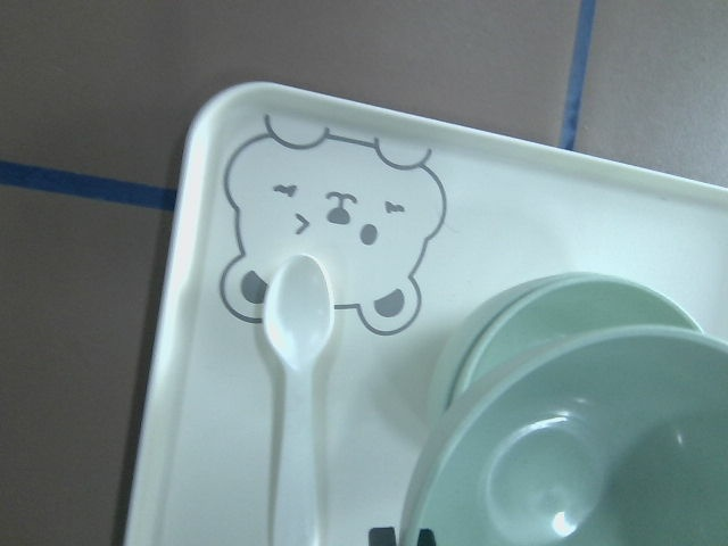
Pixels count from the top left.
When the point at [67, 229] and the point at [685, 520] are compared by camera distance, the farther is the point at [67, 229].
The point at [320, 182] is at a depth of 26.0 cm.
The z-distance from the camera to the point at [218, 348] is 25.1 cm.
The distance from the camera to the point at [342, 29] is 25.8 cm.
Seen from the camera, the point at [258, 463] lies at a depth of 25.9 cm.
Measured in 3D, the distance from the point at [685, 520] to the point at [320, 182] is 20.7 cm.
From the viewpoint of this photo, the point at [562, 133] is 29.8 cm away.
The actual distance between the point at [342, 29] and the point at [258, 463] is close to 21.6 cm.
